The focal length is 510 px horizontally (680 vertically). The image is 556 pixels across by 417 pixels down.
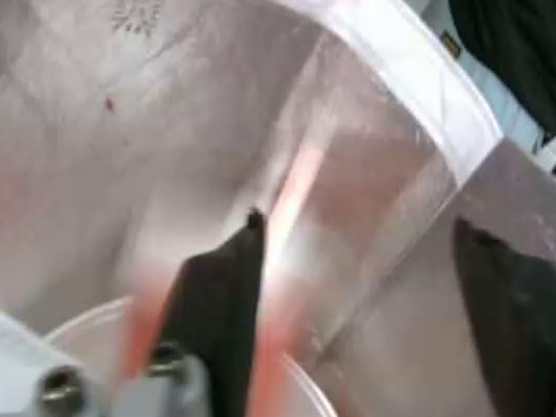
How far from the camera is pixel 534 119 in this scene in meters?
0.888

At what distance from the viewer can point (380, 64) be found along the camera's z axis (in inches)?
10.54

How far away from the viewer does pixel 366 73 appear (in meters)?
0.270

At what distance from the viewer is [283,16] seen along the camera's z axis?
253 mm

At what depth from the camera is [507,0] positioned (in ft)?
2.796

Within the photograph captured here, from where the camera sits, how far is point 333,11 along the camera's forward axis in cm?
25.6
